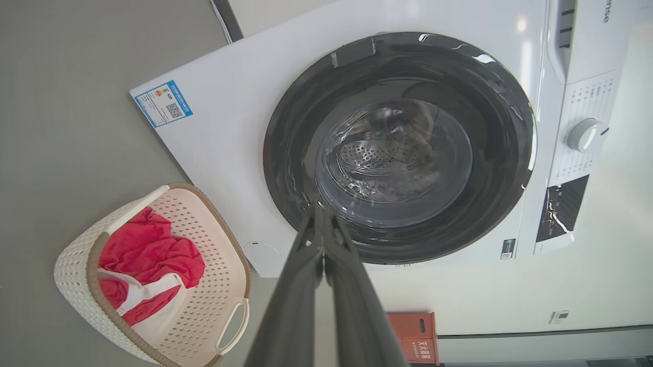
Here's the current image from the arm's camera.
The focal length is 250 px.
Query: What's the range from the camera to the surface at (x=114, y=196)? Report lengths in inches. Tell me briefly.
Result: In camera coordinates, the surface at (x=114, y=196) has a depth of 18.7 inches.
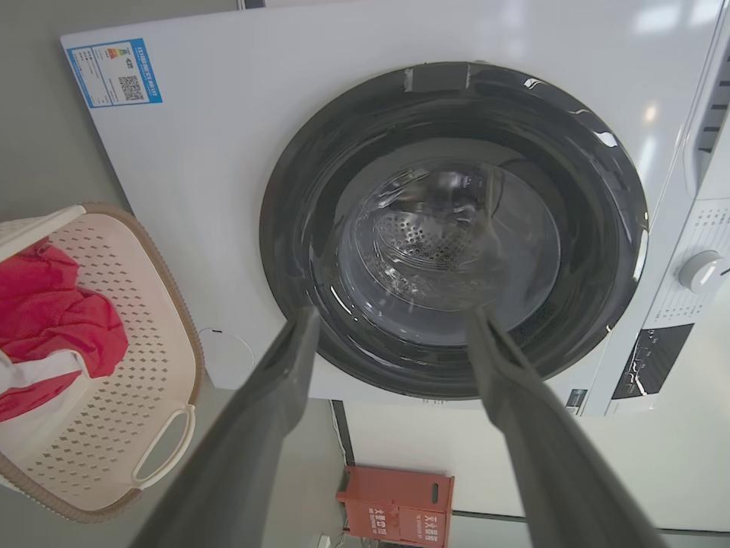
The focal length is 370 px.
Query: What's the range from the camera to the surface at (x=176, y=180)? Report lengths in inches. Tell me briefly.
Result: In camera coordinates, the surface at (x=176, y=180) has a depth of 22.1 inches.
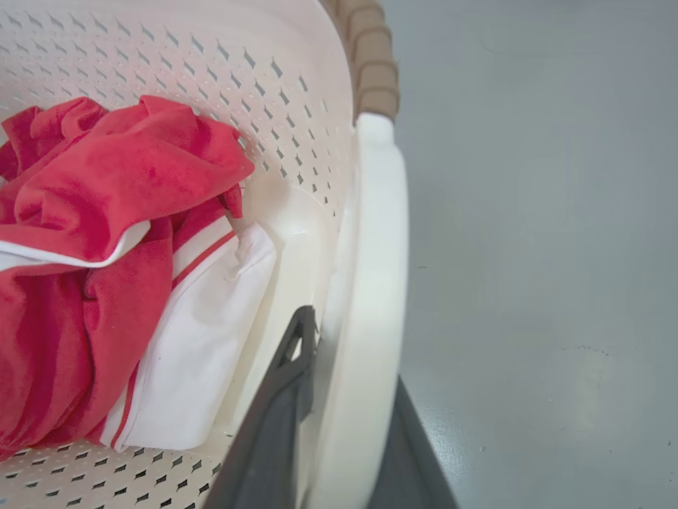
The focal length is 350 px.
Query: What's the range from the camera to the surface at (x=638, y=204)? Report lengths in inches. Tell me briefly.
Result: In camera coordinates, the surface at (x=638, y=204) has a depth of 14.2 inches.
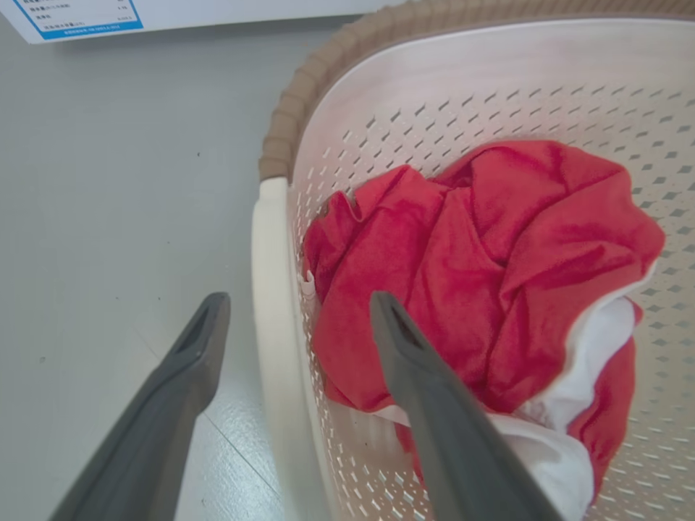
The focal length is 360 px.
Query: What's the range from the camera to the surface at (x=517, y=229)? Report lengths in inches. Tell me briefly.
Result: In camera coordinates, the surface at (x=517, y=229) has a depth of 7.2 inches.
